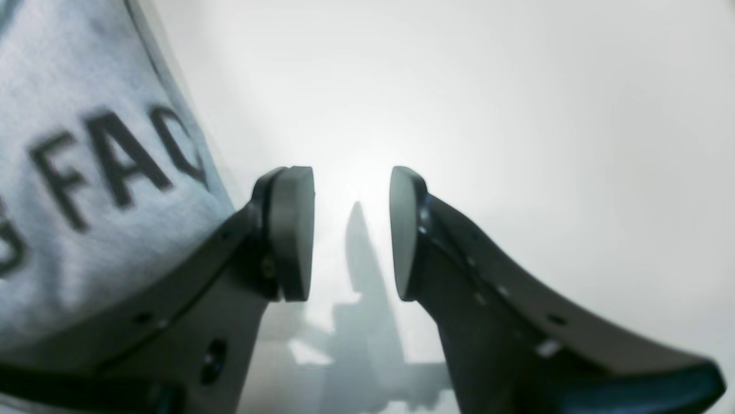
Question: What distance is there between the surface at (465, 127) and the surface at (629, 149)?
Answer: 99 millimetres

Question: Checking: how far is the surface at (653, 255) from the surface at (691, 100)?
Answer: 97 millimetres

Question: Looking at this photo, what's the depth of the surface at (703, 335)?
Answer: 180 millimetres

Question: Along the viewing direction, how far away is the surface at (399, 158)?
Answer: 172 millimetres

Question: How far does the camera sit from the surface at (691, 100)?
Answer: 186 millimetres

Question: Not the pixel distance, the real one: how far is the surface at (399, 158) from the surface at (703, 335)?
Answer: 205 millimetres

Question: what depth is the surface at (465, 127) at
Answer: 177 millimetres

